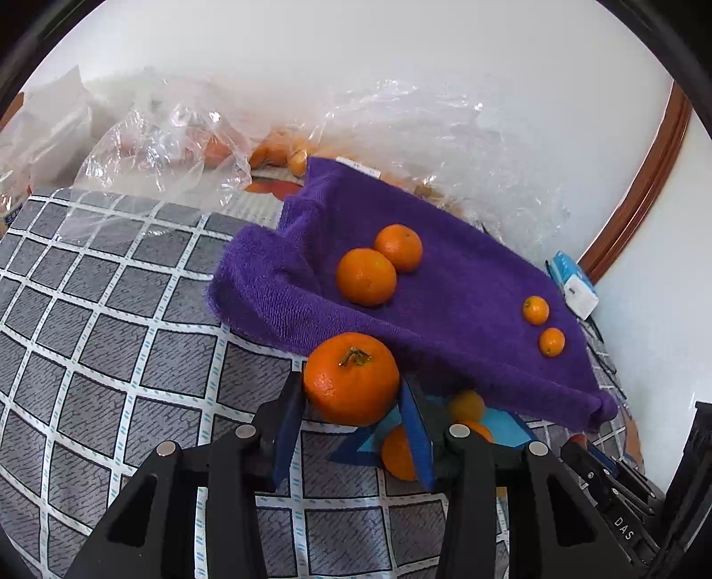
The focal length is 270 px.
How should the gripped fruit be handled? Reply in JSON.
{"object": "orange fruit", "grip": "gentle, around the sides", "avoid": "squeezing hard or dropping"}

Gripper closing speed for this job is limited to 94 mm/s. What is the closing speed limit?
94 mm/s

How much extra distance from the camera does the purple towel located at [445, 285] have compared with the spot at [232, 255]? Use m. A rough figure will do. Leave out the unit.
0.11

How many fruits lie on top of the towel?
Four fruits

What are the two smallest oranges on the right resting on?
They are resting on the purple towel.

